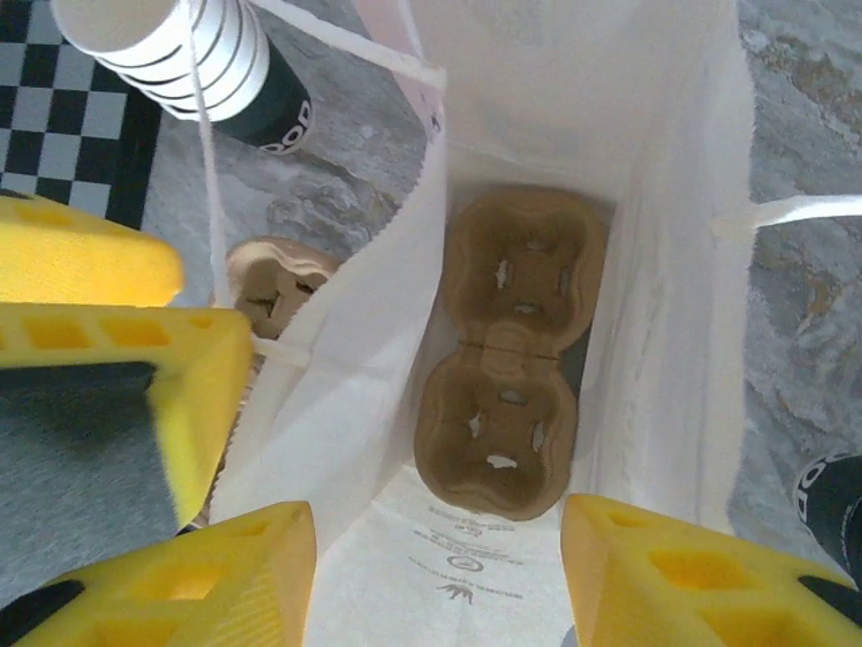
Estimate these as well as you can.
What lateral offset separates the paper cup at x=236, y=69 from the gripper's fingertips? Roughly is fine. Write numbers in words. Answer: Left by twelve centimetres.
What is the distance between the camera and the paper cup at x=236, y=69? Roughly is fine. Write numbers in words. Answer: Thirty-three centimetres.
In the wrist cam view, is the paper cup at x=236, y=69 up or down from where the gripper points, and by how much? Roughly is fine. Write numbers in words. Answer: Up by eight centimetres.
